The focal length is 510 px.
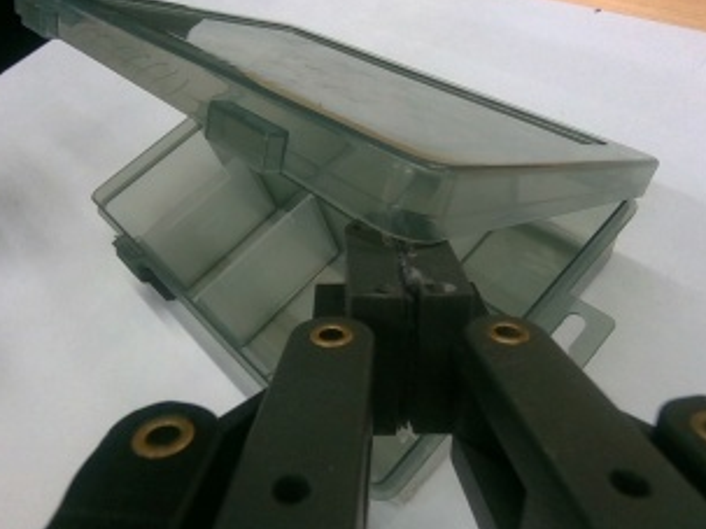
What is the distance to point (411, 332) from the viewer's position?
8.3 centimetres

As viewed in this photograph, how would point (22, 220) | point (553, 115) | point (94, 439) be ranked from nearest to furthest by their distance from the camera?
point (94, 439) → point (553, 115) → point (22, 220)

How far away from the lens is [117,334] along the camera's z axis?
0.795 ft

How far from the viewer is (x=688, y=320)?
0.18m

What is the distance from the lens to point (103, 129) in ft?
1.14

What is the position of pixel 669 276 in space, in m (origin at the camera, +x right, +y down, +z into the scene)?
(0.121, 0.004, 0.193)

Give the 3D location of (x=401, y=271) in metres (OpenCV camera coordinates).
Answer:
(0.009, 0.001, 0.090)

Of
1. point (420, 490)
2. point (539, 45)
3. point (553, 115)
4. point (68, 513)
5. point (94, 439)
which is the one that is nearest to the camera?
point (68, 513)

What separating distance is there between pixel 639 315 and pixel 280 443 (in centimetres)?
17.4

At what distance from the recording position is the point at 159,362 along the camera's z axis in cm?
22.7

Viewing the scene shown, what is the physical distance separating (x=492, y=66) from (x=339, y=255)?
0.14m

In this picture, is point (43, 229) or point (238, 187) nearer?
point (238, 187)

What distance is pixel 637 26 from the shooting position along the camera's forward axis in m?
0.27

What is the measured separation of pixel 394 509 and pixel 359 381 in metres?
0.12

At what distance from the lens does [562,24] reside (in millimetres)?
289

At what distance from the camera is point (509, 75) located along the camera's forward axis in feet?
0.91

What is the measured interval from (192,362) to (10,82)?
0.36 meters

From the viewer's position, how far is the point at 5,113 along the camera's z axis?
397mm

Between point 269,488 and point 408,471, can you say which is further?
point 408,471

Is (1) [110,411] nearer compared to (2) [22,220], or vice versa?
(1) [110,411]

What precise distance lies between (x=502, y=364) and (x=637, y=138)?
20.8 cm

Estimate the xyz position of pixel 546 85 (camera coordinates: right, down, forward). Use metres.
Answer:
(0.101, -0.094, 0.265)

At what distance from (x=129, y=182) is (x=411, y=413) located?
0.682ft
